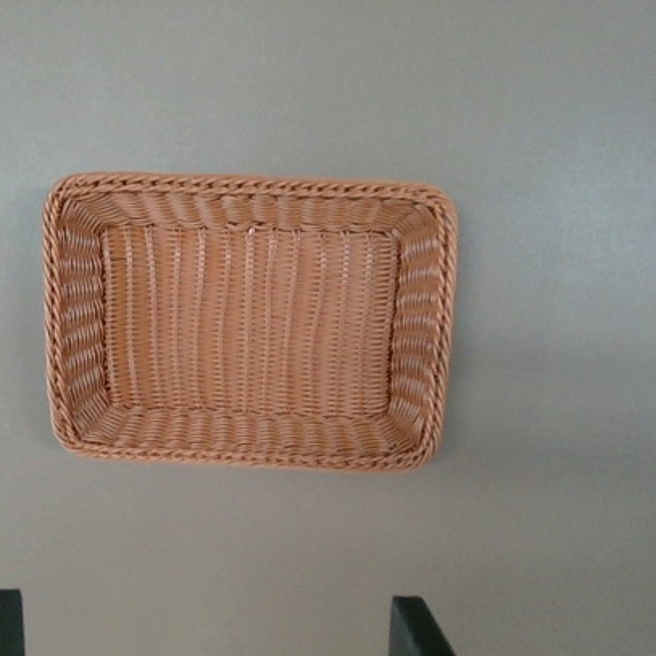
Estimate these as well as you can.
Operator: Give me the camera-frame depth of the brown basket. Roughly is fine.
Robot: About 59 cm.
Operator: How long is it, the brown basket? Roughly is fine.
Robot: About 34 cm.
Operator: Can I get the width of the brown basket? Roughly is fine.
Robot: About 24 cm.
